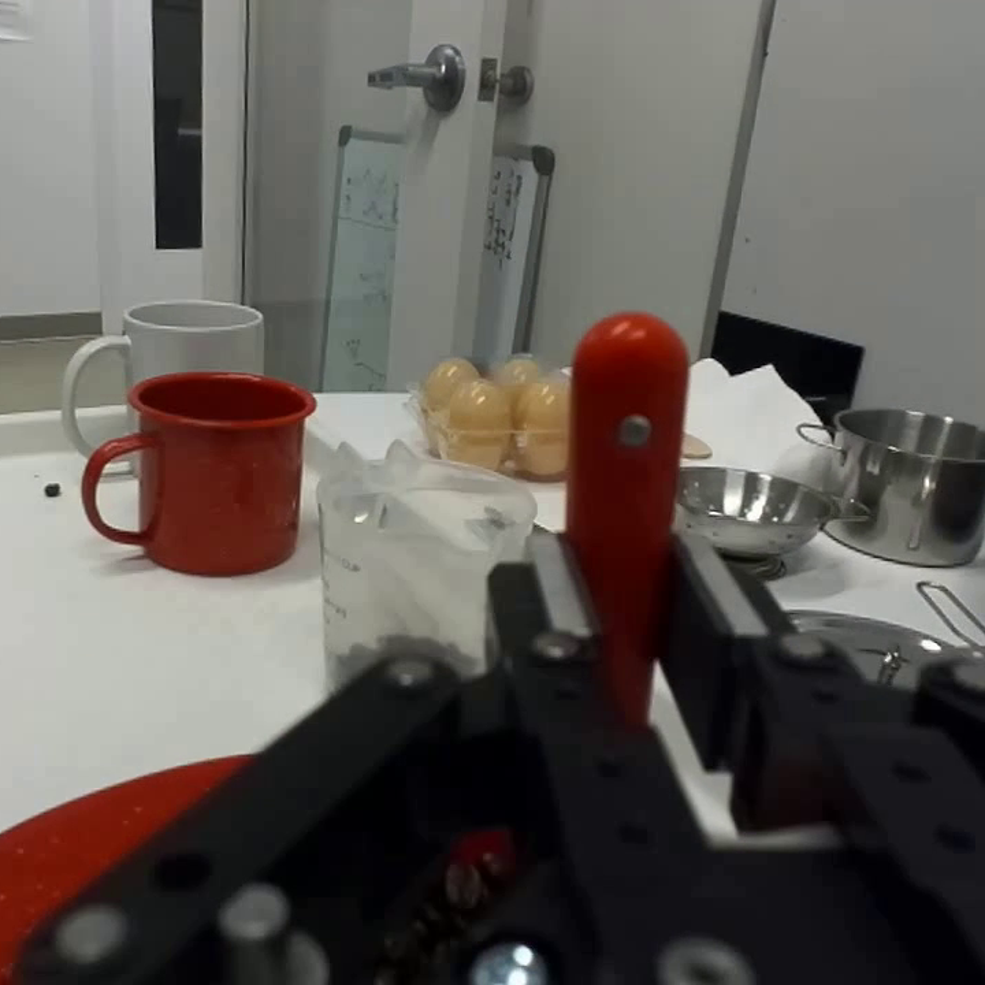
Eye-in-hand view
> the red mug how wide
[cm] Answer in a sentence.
Width-wise, the red mug comes in at 9.6 cm.
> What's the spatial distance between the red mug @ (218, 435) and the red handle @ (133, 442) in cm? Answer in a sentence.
The distance separating the red mug @ (218, 435) and the red handle @ (133, 442) is roughly 4.4 cm.
